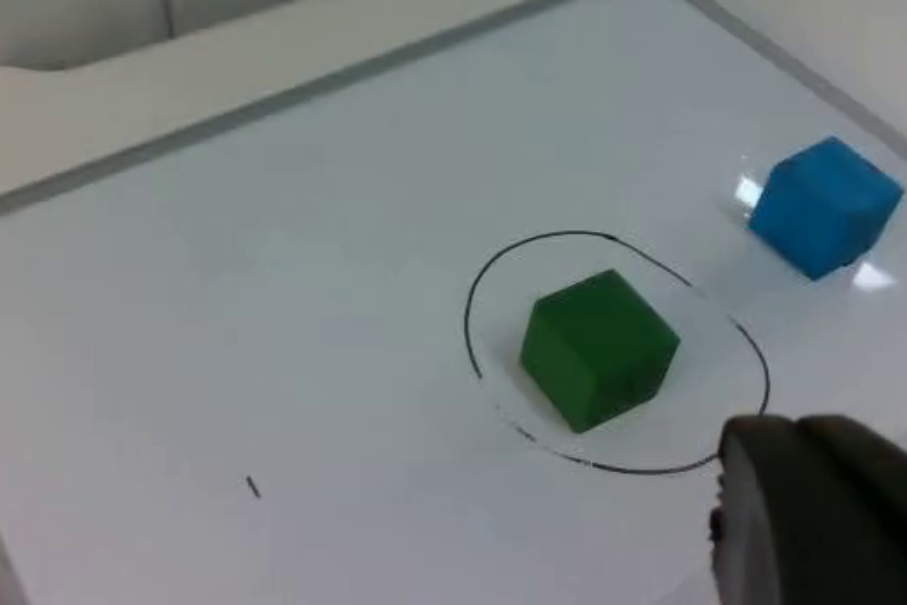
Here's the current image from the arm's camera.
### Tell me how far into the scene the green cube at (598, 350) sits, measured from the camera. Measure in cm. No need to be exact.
Roughly 50 centimetres from the viewpoint.

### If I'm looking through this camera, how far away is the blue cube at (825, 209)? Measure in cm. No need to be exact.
58 centimetres or so.

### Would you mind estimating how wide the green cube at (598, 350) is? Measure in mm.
68 millimetres wide.

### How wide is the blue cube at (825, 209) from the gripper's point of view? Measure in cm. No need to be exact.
7 centimetres or so.

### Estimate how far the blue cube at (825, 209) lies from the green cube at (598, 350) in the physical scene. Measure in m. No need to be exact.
It comes to 0.17 metres.

